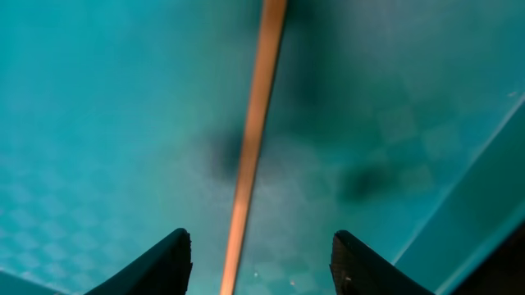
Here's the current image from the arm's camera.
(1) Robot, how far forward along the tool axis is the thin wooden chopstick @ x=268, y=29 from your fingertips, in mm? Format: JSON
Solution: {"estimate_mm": 27}
